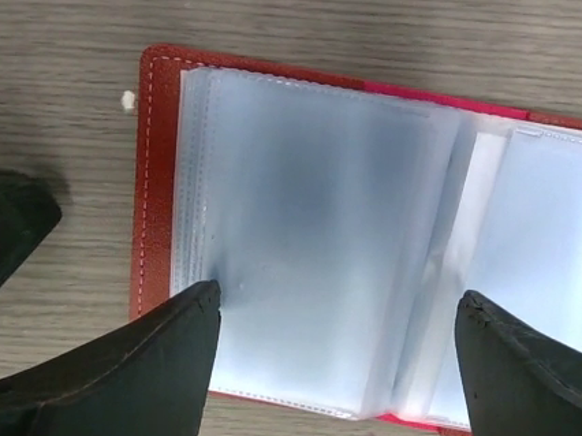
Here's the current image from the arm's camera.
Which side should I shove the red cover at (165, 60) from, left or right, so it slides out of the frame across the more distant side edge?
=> left
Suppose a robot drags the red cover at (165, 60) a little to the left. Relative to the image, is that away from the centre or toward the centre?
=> away from the centre
